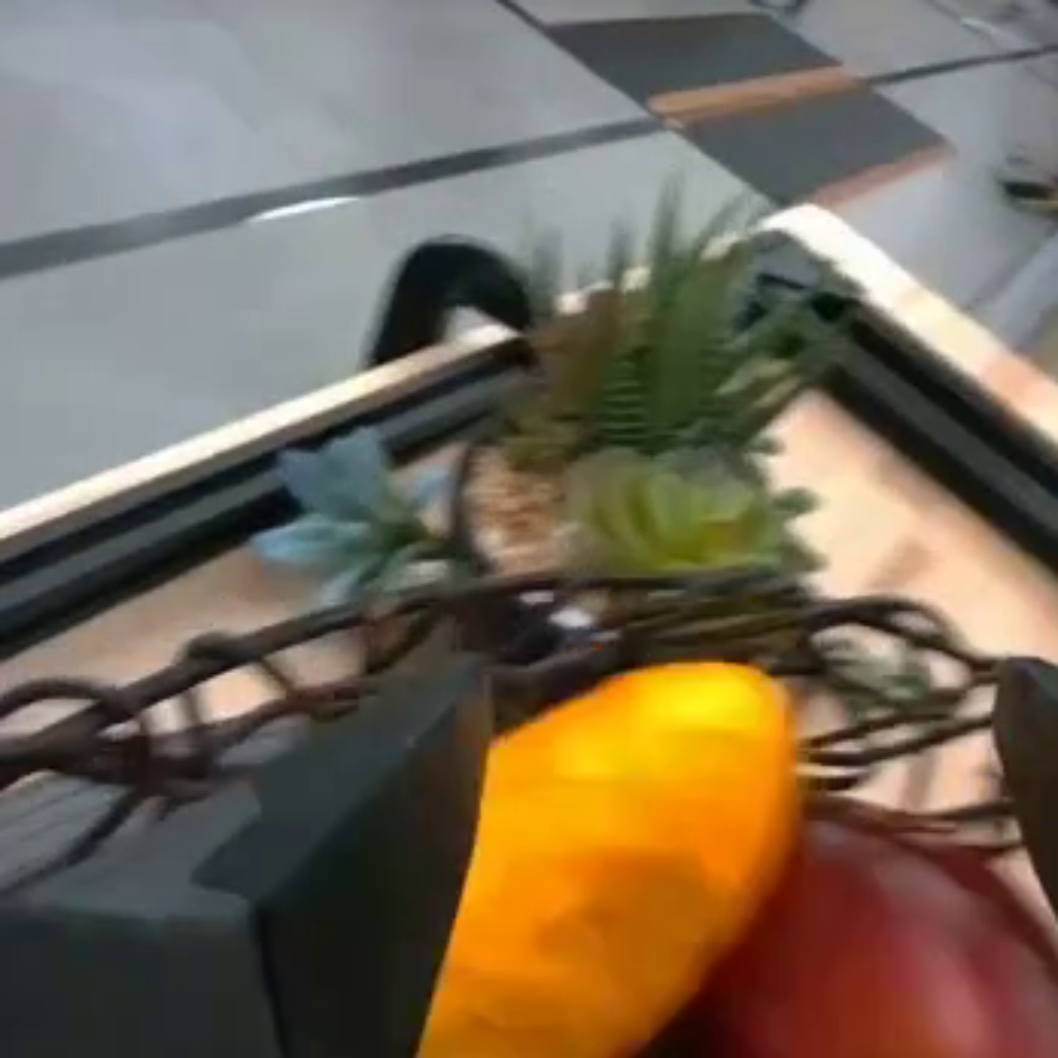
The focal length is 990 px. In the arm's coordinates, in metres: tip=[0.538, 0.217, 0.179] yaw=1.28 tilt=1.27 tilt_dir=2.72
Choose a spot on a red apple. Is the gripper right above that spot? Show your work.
Red apple: at (898, 959)
Spot straight below the gripper: (553, 967)
Offset right in the image: about 0.062 m
Offset up in the image: about 0.014 m
Image right, in the arm's axes = (cos(yaw), sin(yaw)) = (cos(1.28), sin(1.28)) = (0.287, 0.958)
Image up, in the arm's axes = (-sin(yaw), cos(yaw)) = (-0.958, 0.287)
Move = offset right * image right + offset up * image up = 0.062 * (0.287, 0.958) + 0.014 * (-0.958, 0.287) = (0.004, 0.063) m
Target = tip + move = (0.538, 0.217) + (0.004, 0.063) = (0.542, 0.280) m
Length of the move = sqrt(0.004^2 + 0.063^2) = 0.063 m
Lined up (within 0.02 m)? 0.063 >= 0.02, so no
